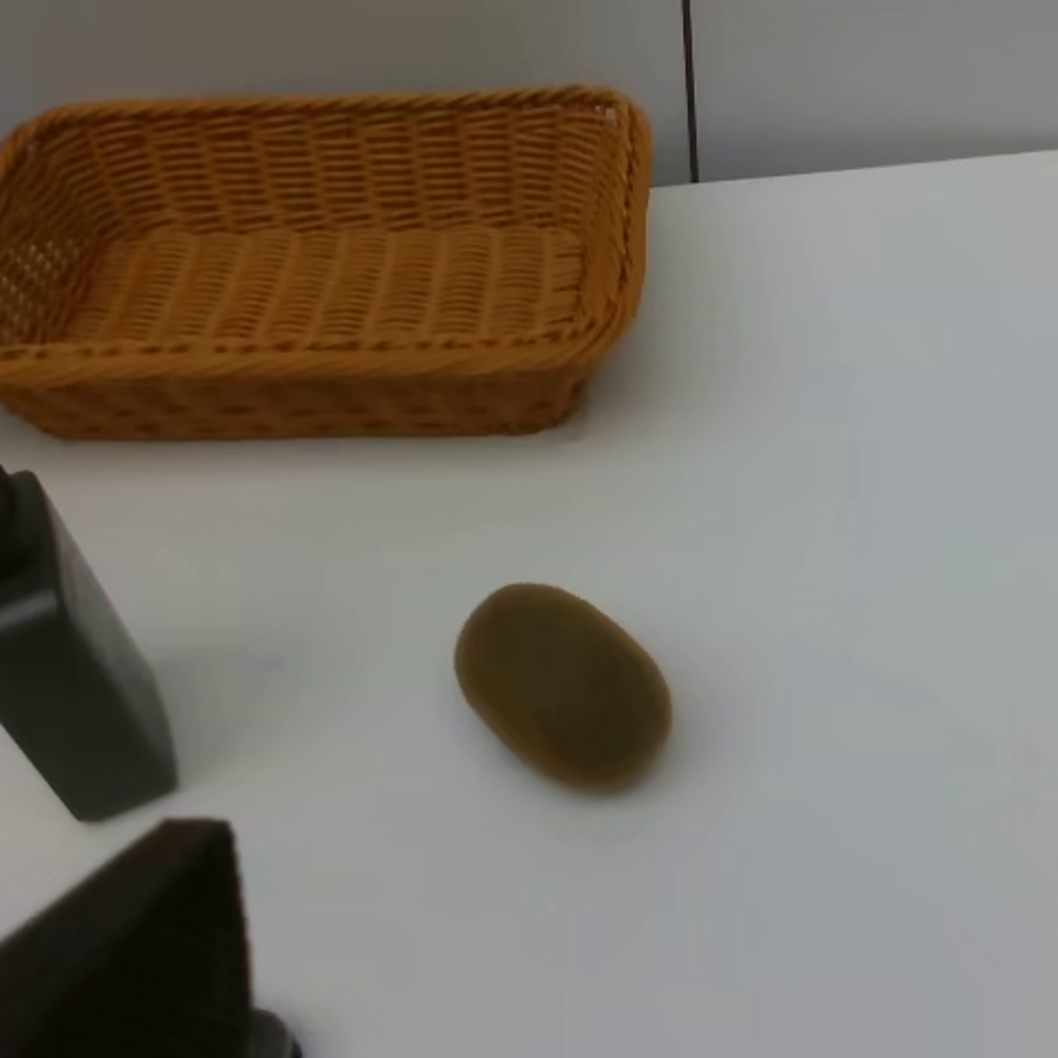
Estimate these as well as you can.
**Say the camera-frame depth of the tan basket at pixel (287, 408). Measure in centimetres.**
54.6 centimetres.

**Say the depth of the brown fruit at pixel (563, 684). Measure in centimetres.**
42.5 centimetres.

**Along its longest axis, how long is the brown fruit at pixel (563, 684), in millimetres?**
82 millimetres.

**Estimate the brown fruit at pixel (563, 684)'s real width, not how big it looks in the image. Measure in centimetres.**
5.3 centimetres.

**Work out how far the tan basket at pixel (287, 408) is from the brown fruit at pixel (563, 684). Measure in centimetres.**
19.8 centimetres.

